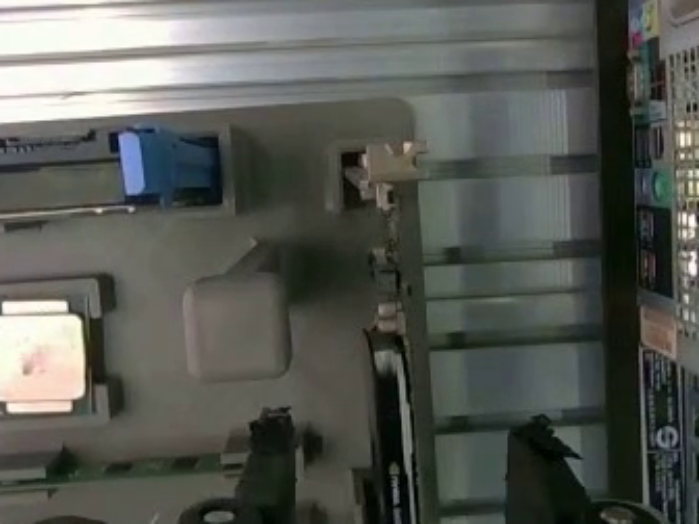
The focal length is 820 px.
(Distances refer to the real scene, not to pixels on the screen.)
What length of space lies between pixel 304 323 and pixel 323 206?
0.054 metres

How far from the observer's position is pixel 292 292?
14.84 inches

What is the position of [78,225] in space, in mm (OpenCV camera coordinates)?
(-122, -17, 371)

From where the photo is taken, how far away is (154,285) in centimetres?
37.5

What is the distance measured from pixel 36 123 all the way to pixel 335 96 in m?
0.138

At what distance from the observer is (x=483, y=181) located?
0.379 m

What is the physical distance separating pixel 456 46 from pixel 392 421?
0.572 ft

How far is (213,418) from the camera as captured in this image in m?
0.381

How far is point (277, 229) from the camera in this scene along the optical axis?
37.3 centimetres

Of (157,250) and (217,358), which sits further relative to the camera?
(157,250)

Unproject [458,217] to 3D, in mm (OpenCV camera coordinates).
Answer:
(51, -21, 381)

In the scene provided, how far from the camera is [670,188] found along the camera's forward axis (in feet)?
1.065

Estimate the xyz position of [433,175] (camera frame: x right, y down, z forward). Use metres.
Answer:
(0.039, -0.040, 0.379)

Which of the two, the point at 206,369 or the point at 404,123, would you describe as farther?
the point at 404,123

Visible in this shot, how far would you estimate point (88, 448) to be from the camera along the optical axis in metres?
0.381

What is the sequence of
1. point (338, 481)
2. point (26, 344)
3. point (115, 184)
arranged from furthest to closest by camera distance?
point (338, 481)
point (26, 344)
point (115, 184)

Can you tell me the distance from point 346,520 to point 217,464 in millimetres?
67

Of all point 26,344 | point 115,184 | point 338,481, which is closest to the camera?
point 115,184

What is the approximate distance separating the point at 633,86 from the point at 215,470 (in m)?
0.247

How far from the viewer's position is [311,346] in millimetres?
380

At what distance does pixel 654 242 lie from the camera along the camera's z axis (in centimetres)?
34.5

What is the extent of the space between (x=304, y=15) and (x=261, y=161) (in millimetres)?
70

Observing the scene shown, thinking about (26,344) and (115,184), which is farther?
(26,344)
